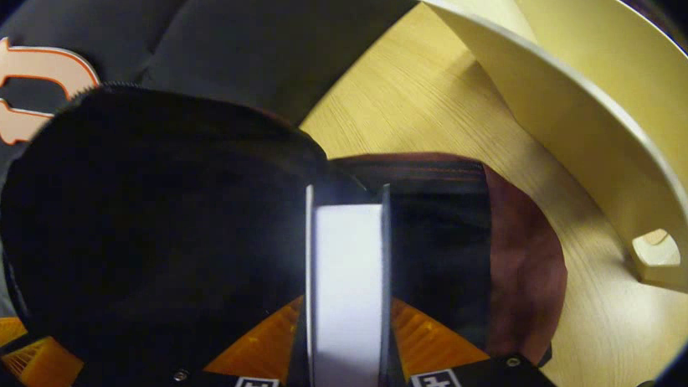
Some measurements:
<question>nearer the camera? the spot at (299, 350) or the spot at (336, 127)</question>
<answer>spot at (299, 350)</answer>
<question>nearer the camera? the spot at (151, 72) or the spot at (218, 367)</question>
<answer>spot at (218, 367)</answer>
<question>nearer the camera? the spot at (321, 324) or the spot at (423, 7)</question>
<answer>spot at (321, 324)</answer>
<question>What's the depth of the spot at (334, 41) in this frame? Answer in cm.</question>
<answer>34.6</answer>
